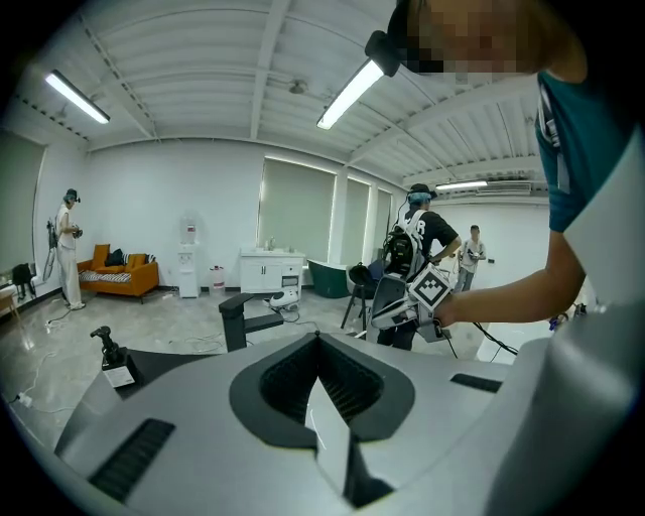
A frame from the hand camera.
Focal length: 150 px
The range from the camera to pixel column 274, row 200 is 2.8 m.
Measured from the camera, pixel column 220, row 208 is 2.4 m away.
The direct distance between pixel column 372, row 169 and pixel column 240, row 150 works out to 2.9 m.
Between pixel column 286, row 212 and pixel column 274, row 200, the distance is 0.3 m.
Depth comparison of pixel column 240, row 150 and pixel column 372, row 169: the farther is pixel column 372, row 169.
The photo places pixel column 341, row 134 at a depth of 2.3 m.
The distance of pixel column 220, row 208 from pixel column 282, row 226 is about 1.2 m.
